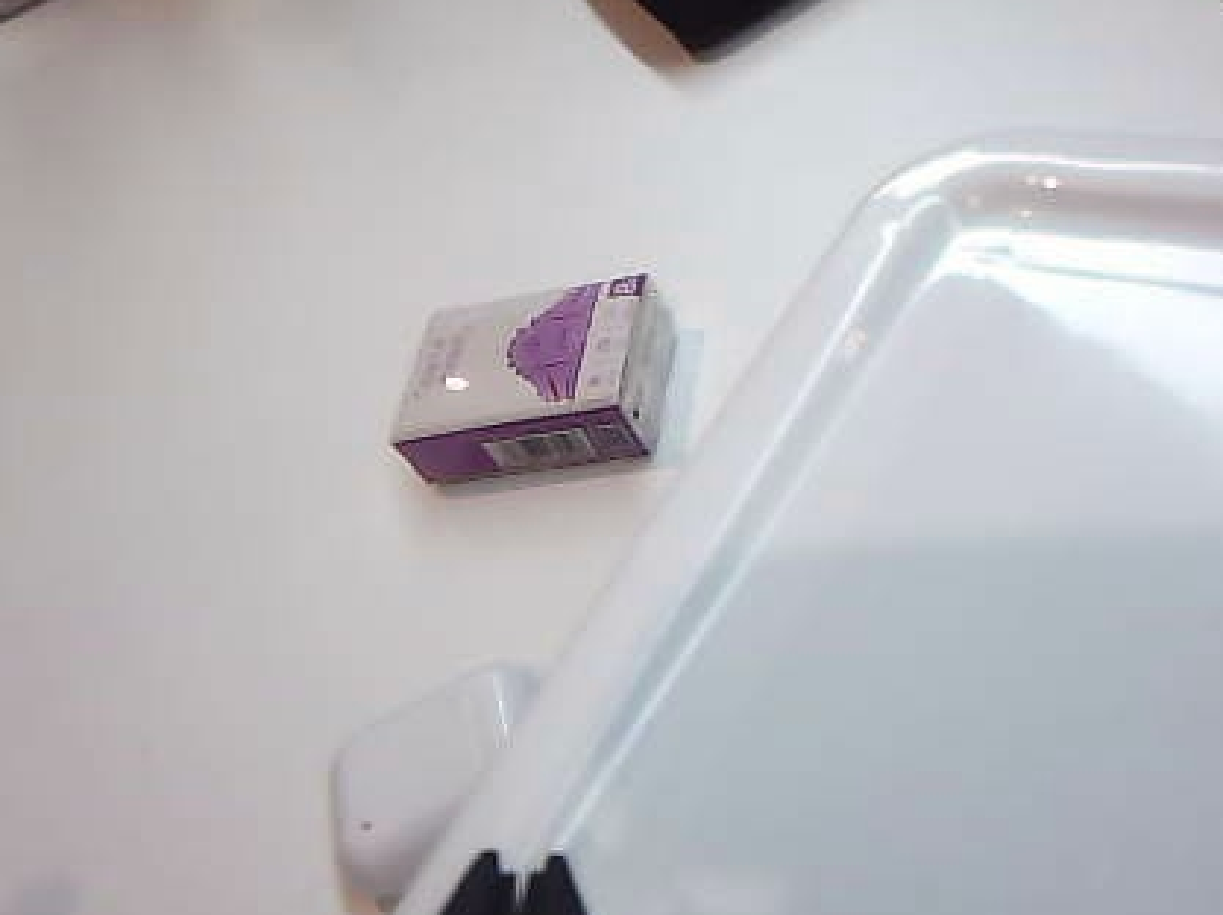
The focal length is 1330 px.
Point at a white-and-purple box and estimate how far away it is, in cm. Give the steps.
Location: (526, 382)
Opposite edges: (402, 400), (669, 360)
Size in pixels = √((669 − 402)² + (400 − 360)²) = 270 px
Real size ≈ 8.0 cm
Depth = focal length × real size / size in pixels = 1330 × 8.0 / 270 = 39.4 cm
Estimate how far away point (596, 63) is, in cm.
55.2
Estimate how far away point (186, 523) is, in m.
0.444
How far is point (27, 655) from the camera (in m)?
0.427
